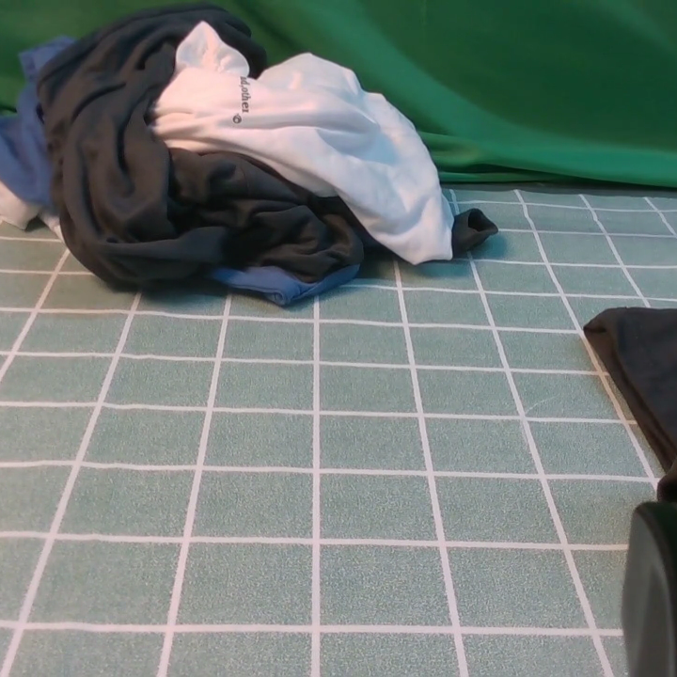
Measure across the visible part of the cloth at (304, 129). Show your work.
Actual size ~ 17.4 cm
Opposite edges: (175, 67), (443, 196)
Size in pixels = sqrt((443 - 175)**2 + (196 - 67)**2) = 297 px
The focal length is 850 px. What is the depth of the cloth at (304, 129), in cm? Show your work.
Distance from the camera = focal length * actual size / size in pixels = 850 * 17.4 / 297 = 49.8 cm
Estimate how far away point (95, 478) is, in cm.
33.9
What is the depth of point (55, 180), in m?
0.466
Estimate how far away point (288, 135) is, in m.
0.465
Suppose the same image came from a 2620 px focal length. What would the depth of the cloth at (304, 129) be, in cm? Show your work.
Distance from the camera = focal length * actual size / size in pixels = 2620 * 17.4 / 297 = 153.5 cm
